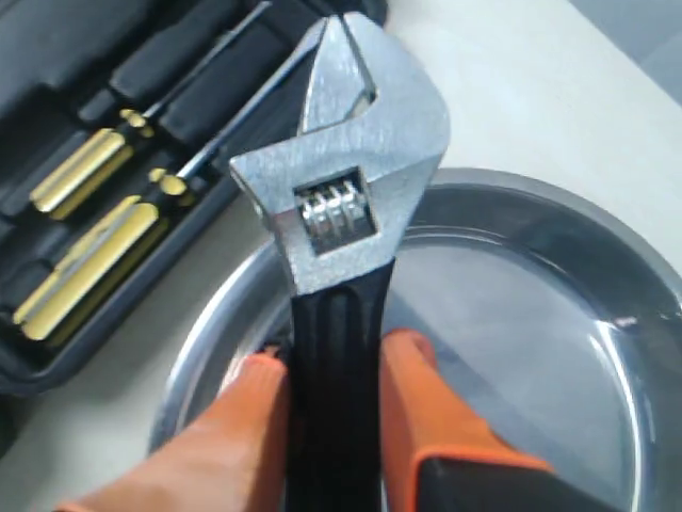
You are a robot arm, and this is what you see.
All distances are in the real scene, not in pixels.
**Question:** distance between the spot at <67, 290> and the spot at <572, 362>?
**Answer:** About 21.6 cm.

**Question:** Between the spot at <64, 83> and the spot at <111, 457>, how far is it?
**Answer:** About 15.1 cm.

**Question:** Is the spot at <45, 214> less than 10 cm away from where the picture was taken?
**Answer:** No.

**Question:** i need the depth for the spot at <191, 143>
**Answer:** About 21.5 cm.

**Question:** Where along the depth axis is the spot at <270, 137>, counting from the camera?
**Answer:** About 21.9 cm.

